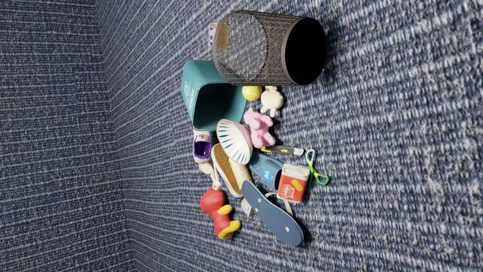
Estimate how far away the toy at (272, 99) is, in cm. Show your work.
Edge pixels: (272, 85), (272, 117)
True size across the line of sight ≈ 9.9 cm
Size in the image = 117 − 85 = 32 px
Focal length ≈ 350 px
Distance from the camera = focal length × true size ÷ size in the image = 350 × 9.9 ÷ 32 = 108.3 cm
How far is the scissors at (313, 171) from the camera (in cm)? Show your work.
Edge pixels: (309, 149), (325, 185)
True size across the line of sight ≈ 11.1 cm
Size in the image = √((325 − 309)² + (185 − 149)²) = 39 px
Distance from the camera = focal length × true size ÷ size in the image = 350 × 11.1 ÷ 39 = 99.6 cm
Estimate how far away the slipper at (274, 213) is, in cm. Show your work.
Edge pixels: (242, 184), (300, 243)
True size across the line of sight ≈ 26.9 cm
Size in the image = √((300 − 242)² + (243 − 184)²) = 83 px
Distance from the camera = focal length × true size ÷ size in the image = 350 × 26.9 ÷ 83 = 113.4 cm
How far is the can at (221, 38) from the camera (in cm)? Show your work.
Edge pixels: (218, 22), (218, 48)
True size across the line of sight ≈ 9.7 cm
Size in the image = 48 − 22 = 26 px
Distance from the camera = focal length × true size ÷ size in the image = 350 × 9.7 ÷ 26 = 130.6 cm
